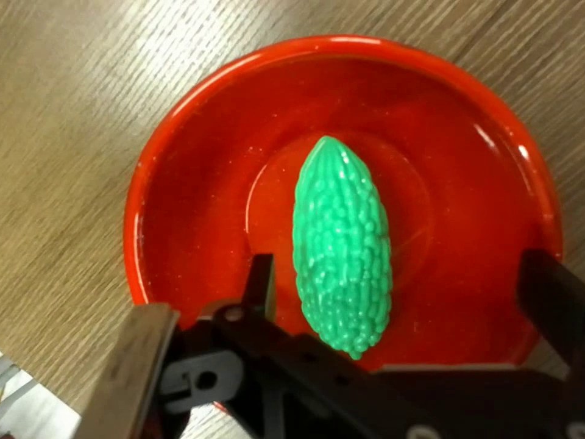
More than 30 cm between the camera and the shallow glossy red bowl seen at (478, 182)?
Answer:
No
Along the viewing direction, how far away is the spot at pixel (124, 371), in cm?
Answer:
9.5 cm
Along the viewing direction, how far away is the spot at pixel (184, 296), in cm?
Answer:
19.4 cm
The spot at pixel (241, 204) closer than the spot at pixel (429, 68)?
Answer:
No
